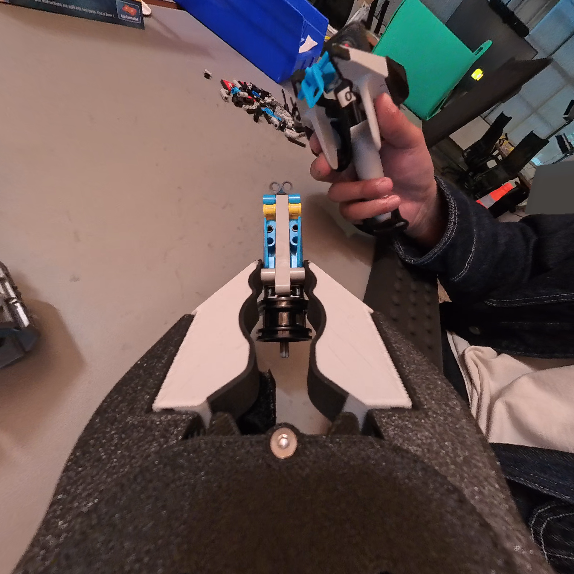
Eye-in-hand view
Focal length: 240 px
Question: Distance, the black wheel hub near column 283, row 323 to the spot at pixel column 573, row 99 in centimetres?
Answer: 734.0 centimeters.

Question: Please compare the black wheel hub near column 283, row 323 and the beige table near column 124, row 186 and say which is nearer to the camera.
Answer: The black wheel hub.

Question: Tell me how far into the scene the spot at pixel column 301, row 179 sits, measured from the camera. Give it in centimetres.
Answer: 33.0 centimeters.

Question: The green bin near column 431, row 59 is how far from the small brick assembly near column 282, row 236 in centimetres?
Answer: 143.2 centimeters.

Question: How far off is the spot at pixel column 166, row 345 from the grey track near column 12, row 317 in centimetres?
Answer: 7.0 centimeters.

